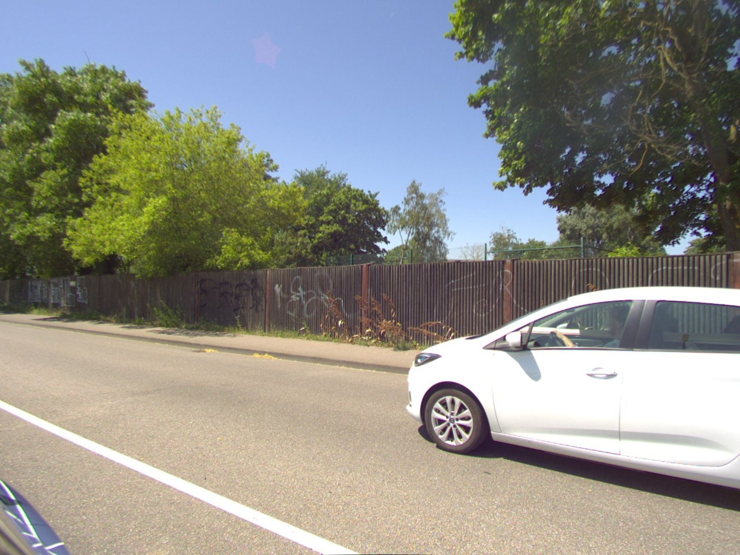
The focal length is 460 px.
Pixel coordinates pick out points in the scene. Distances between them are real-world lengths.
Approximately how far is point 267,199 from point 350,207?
171 ft

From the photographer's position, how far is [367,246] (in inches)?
2552

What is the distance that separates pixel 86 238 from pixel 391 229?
64.1 meters

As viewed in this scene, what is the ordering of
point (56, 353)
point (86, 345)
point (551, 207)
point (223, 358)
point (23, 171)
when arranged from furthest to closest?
point (23, 171), point (551, 207), point (86, 345), point (56, 353), point (223, 358)

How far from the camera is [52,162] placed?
20647mm

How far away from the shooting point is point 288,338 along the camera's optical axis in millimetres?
13530

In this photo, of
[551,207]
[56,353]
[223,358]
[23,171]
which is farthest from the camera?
[23,171]

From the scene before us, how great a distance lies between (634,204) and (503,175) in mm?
4523

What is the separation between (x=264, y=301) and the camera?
15.0m

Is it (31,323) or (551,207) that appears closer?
(551,207)

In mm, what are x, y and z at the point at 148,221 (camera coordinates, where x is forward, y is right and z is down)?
(14059, -6652, -1649)

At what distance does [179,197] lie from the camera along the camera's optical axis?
16158 mm

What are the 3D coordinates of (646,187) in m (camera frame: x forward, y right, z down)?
(15.34, 9.36, -2.96)

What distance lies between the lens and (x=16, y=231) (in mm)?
22582

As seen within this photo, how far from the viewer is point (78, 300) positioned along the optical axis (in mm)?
23505

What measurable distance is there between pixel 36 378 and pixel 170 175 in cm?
997

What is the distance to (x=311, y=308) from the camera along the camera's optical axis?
1367 centimetres

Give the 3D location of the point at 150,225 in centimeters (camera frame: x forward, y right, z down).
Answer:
(1459, -685, -156)

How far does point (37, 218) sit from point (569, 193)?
75.8 ft

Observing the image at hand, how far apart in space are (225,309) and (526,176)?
11.4 meters

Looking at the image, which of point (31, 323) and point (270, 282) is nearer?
point (270, 282)

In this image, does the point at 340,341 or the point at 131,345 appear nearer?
the point at 340,341

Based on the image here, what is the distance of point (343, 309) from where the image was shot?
12876 mm
